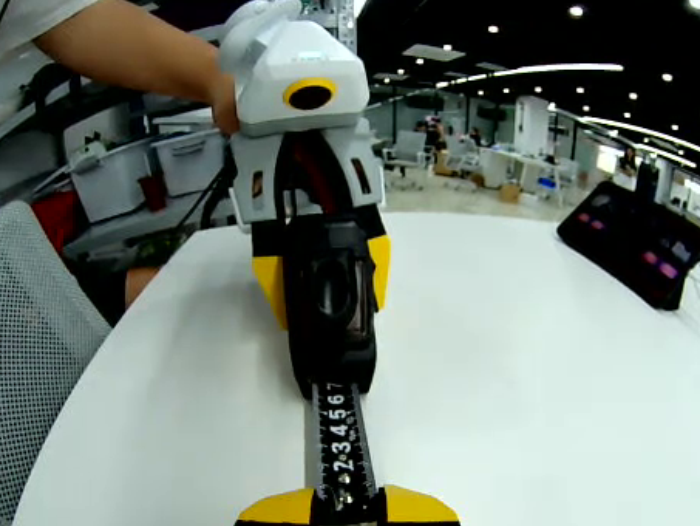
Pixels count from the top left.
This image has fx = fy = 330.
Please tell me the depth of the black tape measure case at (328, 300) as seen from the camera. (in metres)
0.164
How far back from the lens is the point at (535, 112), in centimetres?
443.8
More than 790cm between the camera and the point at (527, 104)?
no
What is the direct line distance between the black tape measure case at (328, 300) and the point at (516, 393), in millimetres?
130
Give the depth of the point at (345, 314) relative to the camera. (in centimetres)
16.2
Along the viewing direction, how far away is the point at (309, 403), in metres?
0.175
